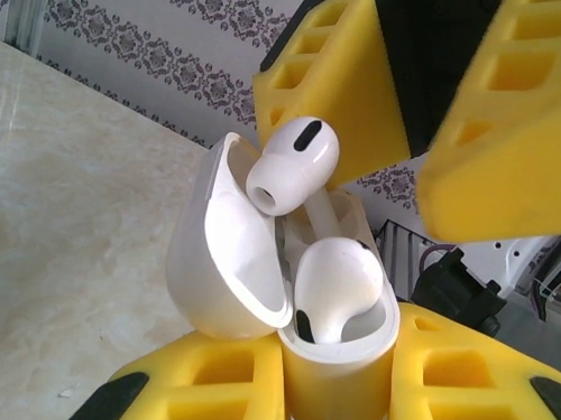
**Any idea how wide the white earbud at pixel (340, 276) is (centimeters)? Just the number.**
1.5

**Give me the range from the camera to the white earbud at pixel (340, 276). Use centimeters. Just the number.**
7.2

